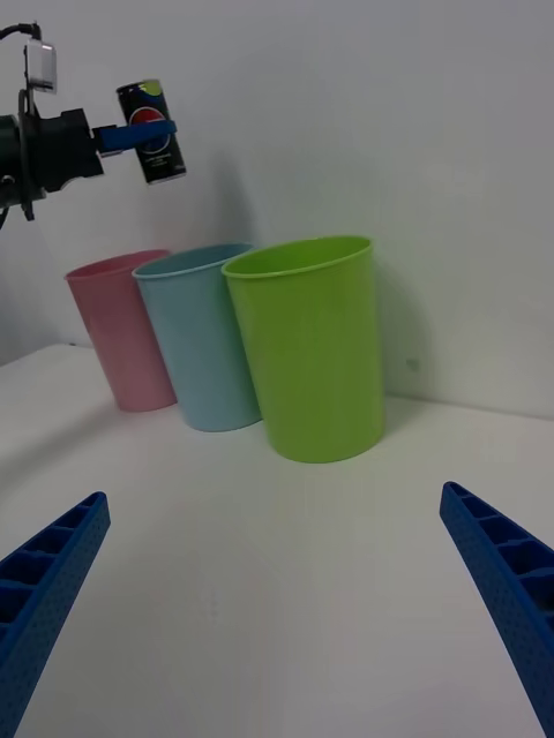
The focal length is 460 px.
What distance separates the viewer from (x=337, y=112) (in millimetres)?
501

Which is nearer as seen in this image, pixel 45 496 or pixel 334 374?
pixel 334 374

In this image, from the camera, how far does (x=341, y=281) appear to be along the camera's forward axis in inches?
16.67

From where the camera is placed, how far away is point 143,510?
49.8 cm

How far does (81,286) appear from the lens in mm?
616

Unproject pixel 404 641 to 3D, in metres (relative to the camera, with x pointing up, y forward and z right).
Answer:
(-0.191, 0.318, 0.094)

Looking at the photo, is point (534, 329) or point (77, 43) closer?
point (534, 329)

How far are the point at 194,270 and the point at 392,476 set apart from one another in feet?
1.015

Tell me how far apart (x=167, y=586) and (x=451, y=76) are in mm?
537

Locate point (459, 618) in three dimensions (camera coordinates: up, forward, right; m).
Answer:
(-0.179, 0.327, 0.137)

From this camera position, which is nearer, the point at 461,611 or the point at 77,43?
the point at 461,611

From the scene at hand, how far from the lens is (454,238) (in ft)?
1.593

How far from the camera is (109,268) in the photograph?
732 millimetres

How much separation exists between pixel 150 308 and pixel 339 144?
29.4 cm

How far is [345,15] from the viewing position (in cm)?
45.0

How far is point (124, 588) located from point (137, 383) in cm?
34.1

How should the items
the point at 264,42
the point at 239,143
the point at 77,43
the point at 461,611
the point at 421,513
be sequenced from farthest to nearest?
the point at 77,43
the point at 239,143
the point at 264,42
the point at 421,513
the point at 461,611

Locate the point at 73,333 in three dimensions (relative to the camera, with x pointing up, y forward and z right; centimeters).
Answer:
(9.6, 111.6, -49.1)

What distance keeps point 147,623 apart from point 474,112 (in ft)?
1.777

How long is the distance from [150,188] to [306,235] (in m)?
0.301

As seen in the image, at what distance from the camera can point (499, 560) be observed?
0.374 feet

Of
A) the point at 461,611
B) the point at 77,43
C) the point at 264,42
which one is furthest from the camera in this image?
the point at 77,43

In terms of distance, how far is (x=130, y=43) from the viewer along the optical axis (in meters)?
0.627
